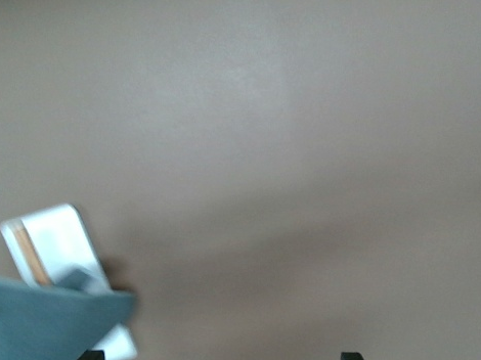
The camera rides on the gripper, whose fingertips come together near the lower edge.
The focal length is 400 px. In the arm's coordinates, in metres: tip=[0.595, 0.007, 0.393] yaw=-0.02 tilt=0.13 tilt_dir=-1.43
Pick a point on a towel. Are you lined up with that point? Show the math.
Towel: pixel (33, 327)
Spot straight below the gripper: (237, 192)
Offset right in the picture ~ -0.238 m
Offset up in the picture ~ -0.133 m
Picture right, in the arm's axes = (cos(yaw), sin(yaw)) = (cos(-0.02), sin(-0.02)) = (1.000, -0.020)
Picture up, in the arm's axes = (-sin(yaw), cos(yaw)) = (0.020, 1.000)
Move = offset right * picture right + offset up * picture up = -0.238 * (1.000, -0.020) + (-0.133) * (0.020, 1.000) = (-0.241, -0.128) m
New position = tip + move = (0.595, 0.007) + (-0.241, -0.128) = (0.354, -0.121) m
Distance to move = sqrt((-0.241)**2 + (-0.128)**2) = 0.273 m
Lined up (within 0.02 m)? 0.273 >= 0.02, so no
